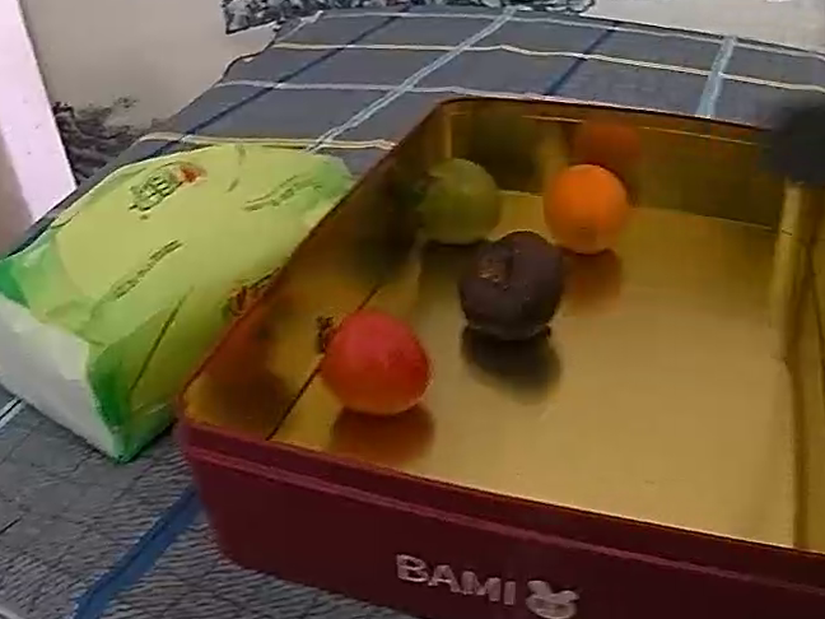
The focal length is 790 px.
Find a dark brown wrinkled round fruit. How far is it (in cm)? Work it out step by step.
Pixel: (509, 294)
Edge pixels: (471, 264), (558, 308)
Size in pixels = √((558 - 471)² + (308 - 264)²) = 97 px
Actual size ≈ 3.4 cm
Depth = focal length · actual size / size in pixels = 790 · 3.4 / 97 = 27.7 cm
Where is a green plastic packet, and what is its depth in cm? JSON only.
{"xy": [99, 317], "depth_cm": 23.4}
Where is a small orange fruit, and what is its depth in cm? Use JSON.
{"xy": [587, 208], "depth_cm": 29.3}
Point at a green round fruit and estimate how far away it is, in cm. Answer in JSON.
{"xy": [460, 201], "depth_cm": 31.0}
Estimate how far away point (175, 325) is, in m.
0.241
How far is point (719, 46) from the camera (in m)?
0.547
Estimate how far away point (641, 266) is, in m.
0.303
